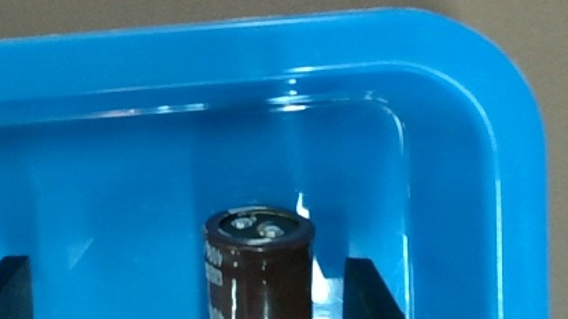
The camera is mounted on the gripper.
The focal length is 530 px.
### Tell me whether the dark brown capacitor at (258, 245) is left or right of the end effector.
Right

### What distance separates the dark brown capacitor from the camera (centimeters)?
Roughly 13.1 cm

